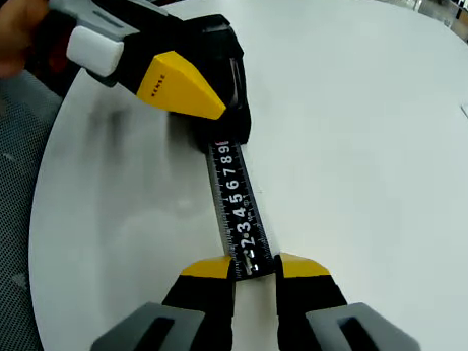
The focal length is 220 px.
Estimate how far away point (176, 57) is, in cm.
11.1
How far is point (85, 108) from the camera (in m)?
0.207
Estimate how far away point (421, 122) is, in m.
0.184
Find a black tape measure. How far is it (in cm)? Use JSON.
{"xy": [241, 224], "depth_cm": 12.3}
